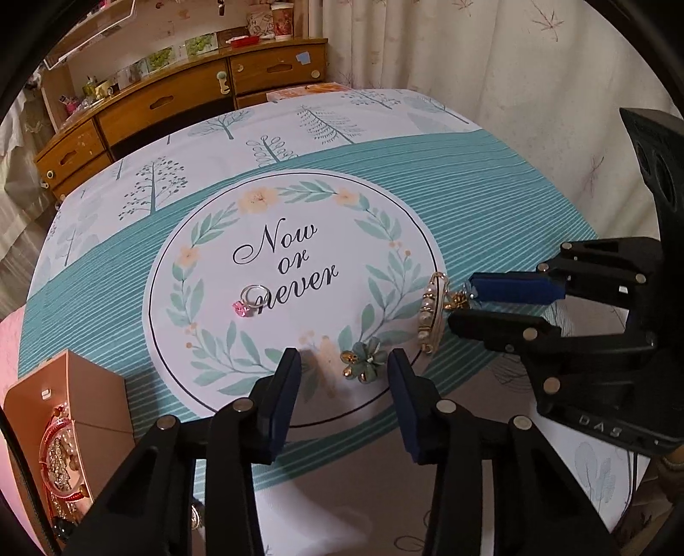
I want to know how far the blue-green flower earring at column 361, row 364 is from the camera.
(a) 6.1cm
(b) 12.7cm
(b) 12.7cm
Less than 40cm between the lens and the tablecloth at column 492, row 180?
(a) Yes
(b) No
(a) Yes
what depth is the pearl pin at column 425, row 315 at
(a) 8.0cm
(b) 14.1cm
(b) 14.1cm
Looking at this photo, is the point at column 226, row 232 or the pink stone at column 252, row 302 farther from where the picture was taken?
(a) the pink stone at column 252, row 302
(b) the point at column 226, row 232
(b) the point at column 226, row 232
